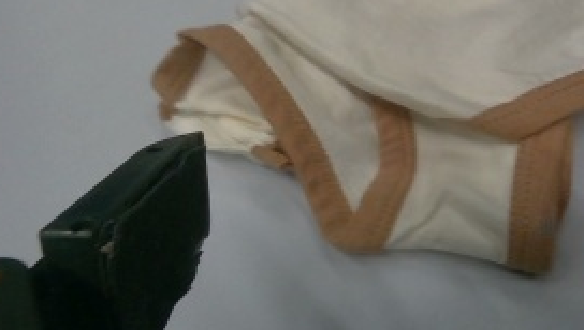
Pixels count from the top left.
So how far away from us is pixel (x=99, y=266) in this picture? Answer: 6.6 cm.
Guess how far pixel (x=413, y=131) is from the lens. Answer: 15.0 cm.
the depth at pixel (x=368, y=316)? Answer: 12.8 cm.
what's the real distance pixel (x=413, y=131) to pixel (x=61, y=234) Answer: 11.1 cm.
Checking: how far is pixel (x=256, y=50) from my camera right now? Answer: 15.8 cm.
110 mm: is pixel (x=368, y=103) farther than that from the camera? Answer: Yes.
